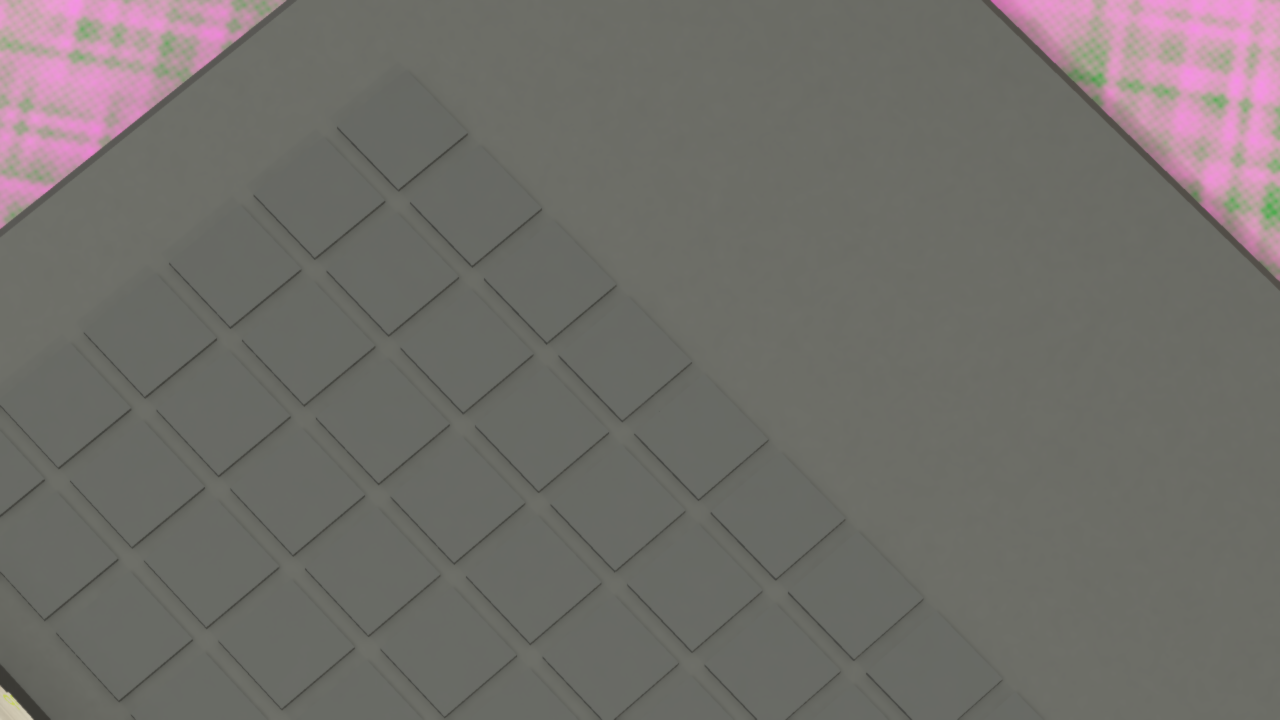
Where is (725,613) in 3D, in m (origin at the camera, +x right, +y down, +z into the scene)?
(0.014, 0.042, 0.852)

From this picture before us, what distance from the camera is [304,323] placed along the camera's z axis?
2.851ft

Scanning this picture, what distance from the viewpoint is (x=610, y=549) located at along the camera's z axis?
855 millimetres

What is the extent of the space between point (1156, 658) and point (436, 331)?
5.25 inches

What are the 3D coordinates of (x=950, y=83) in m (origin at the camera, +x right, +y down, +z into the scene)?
(0.054, -0.048, 0.889)

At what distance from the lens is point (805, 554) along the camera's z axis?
0.86m

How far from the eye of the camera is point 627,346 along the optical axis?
0.87 meters

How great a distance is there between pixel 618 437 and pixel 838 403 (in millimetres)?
38

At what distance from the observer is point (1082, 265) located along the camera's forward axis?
34.54 inches

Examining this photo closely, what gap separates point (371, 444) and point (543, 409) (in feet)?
0.10

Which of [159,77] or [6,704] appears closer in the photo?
[6,704]

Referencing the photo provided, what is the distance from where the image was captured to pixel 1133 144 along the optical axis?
887mm

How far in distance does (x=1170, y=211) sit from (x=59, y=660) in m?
0.20

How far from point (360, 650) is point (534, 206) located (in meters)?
0.09

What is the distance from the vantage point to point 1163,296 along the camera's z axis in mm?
875

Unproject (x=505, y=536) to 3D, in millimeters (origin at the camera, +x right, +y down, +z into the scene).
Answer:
(-23, 30, 857)

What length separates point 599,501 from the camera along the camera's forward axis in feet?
2.82

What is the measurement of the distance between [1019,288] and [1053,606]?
5.7 cm

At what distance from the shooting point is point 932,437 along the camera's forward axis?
865mm
